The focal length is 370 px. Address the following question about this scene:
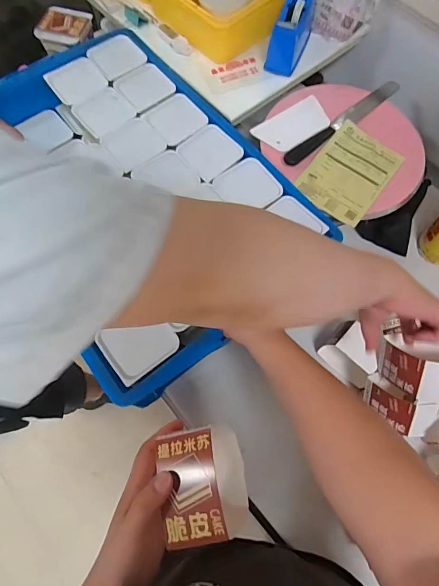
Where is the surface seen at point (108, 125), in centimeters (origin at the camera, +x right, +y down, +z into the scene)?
(-20.2, -30.3, 66.8)

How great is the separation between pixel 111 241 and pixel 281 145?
55.9 centimetres

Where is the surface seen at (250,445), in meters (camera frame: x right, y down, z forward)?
(0.053, 0.266, 0.643)

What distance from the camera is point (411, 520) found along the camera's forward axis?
26.7 cm

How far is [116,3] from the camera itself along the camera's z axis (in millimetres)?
788

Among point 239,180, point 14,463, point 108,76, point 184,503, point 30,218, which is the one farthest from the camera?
point 14,463

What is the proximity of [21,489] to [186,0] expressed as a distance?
5.335 feet

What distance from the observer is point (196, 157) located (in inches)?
25.33

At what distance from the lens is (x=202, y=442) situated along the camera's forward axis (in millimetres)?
348

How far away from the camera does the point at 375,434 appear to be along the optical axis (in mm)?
313

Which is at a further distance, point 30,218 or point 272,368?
point 272,368

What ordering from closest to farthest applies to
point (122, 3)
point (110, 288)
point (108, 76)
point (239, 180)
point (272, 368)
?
1. point (110, 288)
2. point (272, 368)
3. point (239, 180)
4. point (108, 76)
5. point (122, 3)

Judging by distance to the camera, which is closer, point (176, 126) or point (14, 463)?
point (176, 126)

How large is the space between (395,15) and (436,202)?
14.84 inches

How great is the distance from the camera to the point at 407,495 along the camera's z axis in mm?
276

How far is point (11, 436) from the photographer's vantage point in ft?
4.486

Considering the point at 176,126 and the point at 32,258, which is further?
the point at 176,126

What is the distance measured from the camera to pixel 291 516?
0.593 m

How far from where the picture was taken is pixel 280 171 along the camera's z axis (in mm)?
647

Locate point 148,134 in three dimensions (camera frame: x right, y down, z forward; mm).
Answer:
(-127, -284, 662)

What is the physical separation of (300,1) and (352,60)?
0.819 ft

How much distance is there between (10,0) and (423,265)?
2009 millimetres

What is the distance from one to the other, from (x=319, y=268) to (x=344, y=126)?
1.627ft
